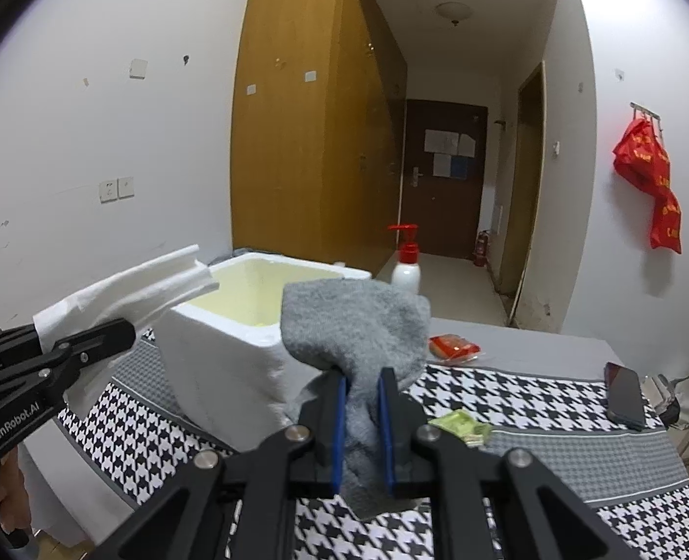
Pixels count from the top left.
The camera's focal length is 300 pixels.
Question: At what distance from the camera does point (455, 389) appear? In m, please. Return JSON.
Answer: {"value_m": 0.372}

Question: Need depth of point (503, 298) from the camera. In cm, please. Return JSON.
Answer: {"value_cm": 254.7}

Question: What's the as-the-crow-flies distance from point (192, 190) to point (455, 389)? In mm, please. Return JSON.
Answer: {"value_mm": 1464}

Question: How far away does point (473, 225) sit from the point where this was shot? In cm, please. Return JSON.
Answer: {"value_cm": 357.7}

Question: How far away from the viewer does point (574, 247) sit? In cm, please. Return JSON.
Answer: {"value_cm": 111.5}

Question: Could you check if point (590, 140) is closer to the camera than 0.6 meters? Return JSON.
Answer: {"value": false}

